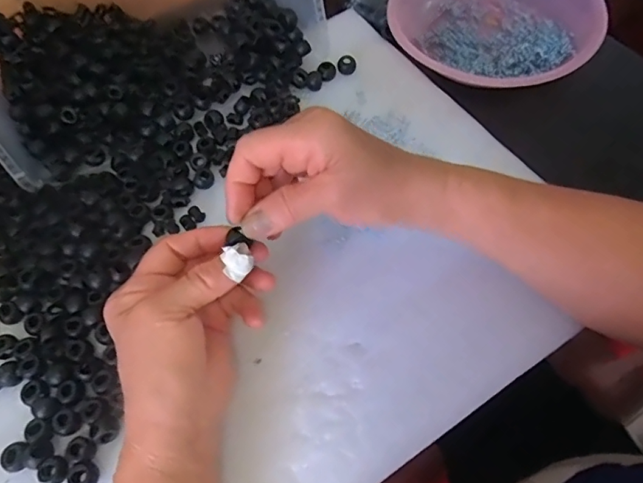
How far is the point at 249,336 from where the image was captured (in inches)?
13.11

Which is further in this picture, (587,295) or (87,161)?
(87,161)

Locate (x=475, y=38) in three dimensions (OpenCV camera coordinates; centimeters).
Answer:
(14.9, -19.7, 46.3)

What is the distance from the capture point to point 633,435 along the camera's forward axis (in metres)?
0.556

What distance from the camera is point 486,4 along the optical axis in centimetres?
48.9

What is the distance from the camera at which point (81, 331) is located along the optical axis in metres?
0.343

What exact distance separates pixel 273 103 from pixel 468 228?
22.8 cm

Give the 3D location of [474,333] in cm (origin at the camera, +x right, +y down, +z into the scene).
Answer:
(10.6, 6.4, 33.2)

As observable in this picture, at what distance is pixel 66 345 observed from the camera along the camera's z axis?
33.8cm

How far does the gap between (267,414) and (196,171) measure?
20.6 centimetres

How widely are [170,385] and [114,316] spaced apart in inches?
2.27

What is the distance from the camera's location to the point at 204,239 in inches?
11.91

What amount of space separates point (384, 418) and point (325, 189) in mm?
155

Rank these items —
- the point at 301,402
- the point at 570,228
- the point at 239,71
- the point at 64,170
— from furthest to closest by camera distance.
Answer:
the point at 239,71, the point at 64,170, the point at 301,402, the point at 570,228

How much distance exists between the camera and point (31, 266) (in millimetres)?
366

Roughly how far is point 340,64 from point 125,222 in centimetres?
24.1

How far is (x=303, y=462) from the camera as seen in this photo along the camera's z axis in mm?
300

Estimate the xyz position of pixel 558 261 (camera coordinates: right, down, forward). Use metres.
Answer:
(0.143, 0.012, 0.289)

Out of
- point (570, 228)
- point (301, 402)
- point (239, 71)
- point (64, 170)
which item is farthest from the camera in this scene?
point (239, 71)

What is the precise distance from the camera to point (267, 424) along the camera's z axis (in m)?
0.310

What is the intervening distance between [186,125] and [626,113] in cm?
38.7

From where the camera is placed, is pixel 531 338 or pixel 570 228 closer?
pixel 570 228

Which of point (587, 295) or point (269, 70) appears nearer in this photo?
point (587, 295)
